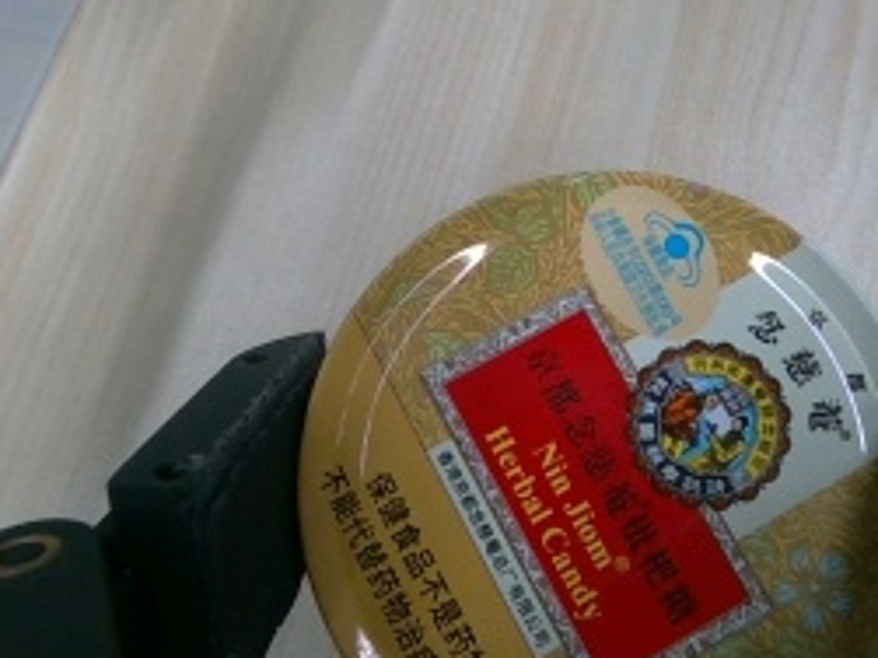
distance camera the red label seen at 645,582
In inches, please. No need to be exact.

roughly 3 inches

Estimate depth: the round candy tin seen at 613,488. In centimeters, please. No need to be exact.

roughly 8 centimeters

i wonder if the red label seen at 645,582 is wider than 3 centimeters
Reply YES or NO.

NO

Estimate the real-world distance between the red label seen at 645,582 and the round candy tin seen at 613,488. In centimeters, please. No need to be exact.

roughly 1 centimeter

